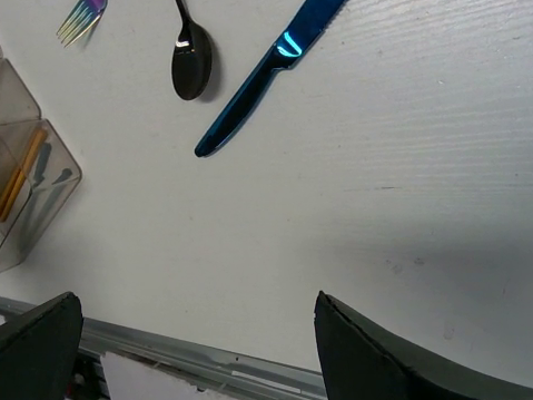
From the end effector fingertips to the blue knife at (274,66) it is 20.4 cm.
